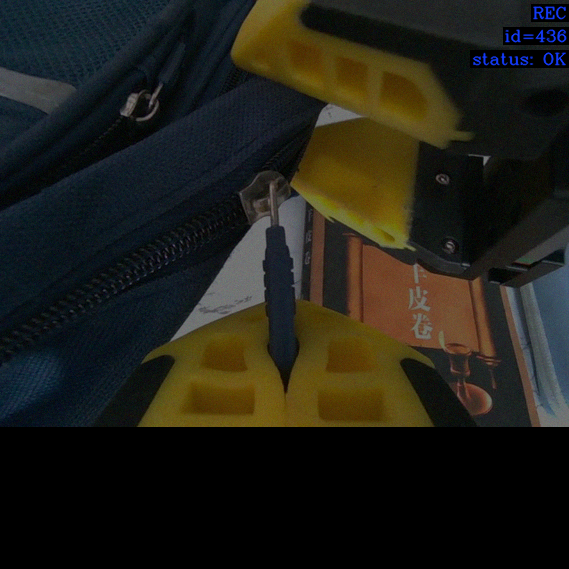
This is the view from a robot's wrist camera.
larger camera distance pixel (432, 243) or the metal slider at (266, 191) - Pixel (432, 243).
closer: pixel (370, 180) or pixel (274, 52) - Pixel (274, 52).
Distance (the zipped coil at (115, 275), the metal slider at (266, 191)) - 41 mm.
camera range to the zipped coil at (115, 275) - 80 mm.
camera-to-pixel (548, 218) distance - 73 mm.
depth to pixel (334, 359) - 70 mm.
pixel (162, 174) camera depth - 78 mm.
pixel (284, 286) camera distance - 70 mm.
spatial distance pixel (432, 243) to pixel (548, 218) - 42 mm.
